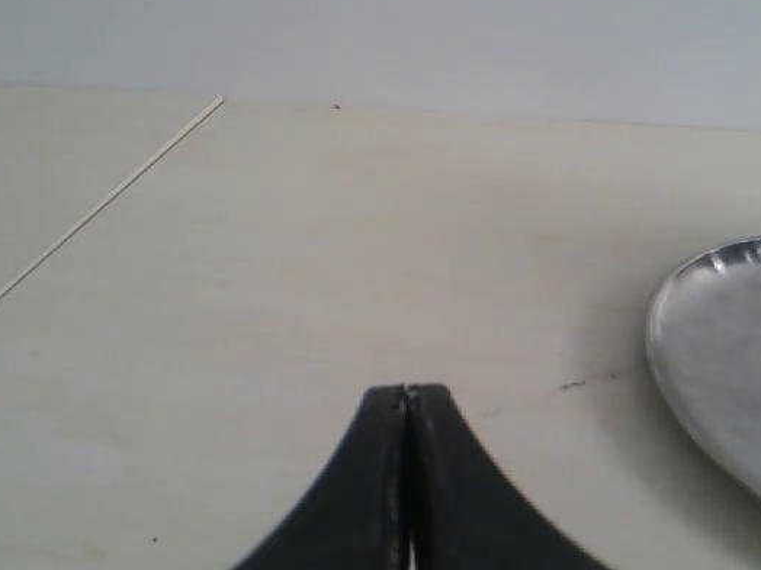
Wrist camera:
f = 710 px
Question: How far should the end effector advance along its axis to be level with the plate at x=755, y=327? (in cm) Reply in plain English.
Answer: Roughly 26.5 centimetres.

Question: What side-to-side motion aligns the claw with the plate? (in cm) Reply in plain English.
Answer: About 20.1 centimetres right.

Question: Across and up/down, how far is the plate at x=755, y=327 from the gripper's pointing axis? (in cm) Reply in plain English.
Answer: The gripper should go 20.1 centimetres right and 11.3 centimetres down.

